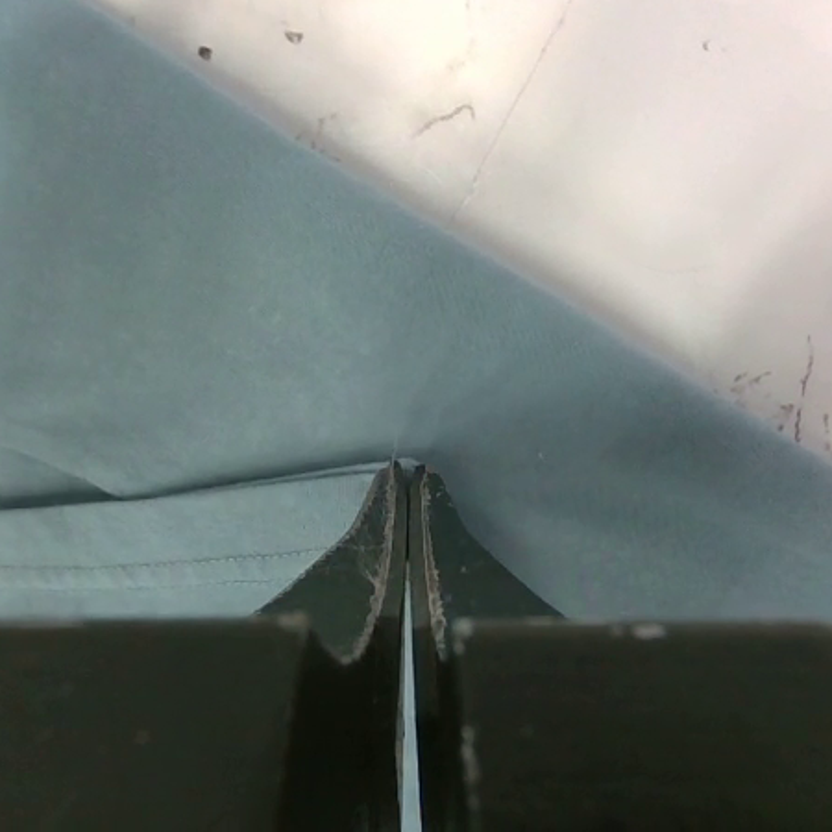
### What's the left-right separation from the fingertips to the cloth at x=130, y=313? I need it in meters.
0.068 meters to the left

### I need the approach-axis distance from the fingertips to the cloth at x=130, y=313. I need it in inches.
~1.9 inches

